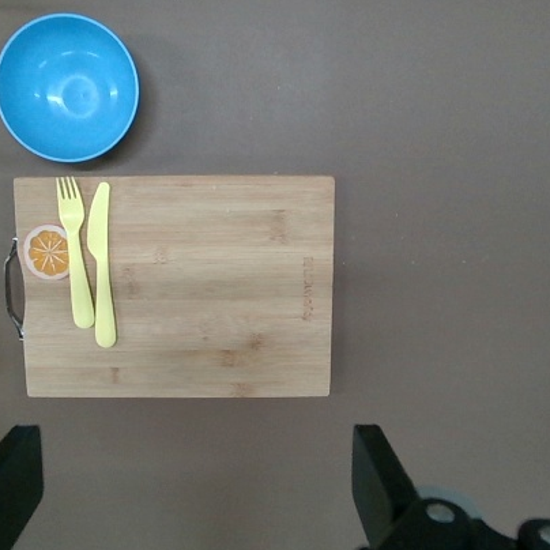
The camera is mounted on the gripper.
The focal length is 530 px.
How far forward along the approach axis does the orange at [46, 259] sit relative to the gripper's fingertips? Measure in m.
0.386
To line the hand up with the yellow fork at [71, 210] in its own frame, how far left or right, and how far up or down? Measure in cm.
left 15.5; up 5.7
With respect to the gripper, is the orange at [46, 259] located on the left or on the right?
left
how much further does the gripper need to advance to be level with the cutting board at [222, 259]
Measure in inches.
15.3
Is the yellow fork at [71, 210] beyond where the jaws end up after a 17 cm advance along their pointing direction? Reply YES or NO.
YES
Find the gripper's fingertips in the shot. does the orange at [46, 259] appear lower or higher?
higher
